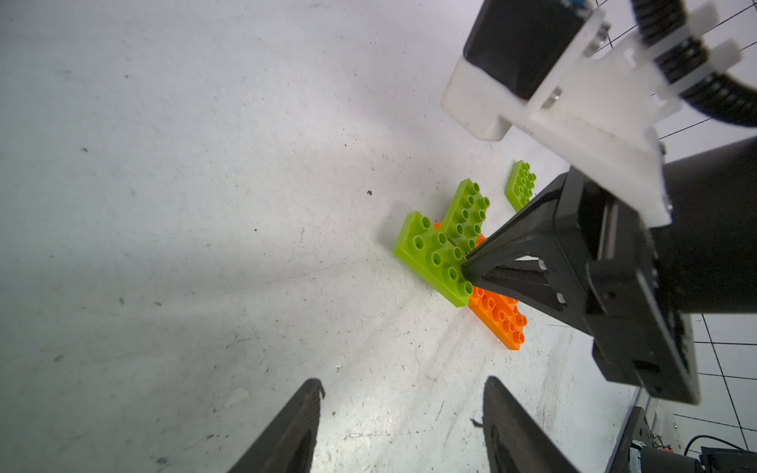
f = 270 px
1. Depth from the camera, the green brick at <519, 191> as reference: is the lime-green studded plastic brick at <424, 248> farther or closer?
closer
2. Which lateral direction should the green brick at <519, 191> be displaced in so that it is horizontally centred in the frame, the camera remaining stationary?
left
